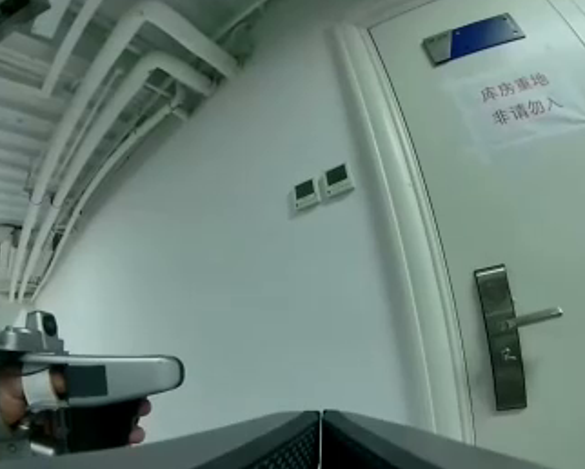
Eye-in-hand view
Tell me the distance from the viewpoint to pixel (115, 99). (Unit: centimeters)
around 116.1 cm
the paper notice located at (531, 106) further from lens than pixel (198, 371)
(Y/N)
N
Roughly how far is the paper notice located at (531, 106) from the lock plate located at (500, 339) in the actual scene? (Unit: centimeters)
around 57.0 cm
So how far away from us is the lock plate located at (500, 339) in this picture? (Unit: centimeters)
around 47.5 cm
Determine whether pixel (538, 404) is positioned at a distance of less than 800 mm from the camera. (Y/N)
Y
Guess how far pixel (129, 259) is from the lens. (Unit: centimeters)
around 149.6 cm
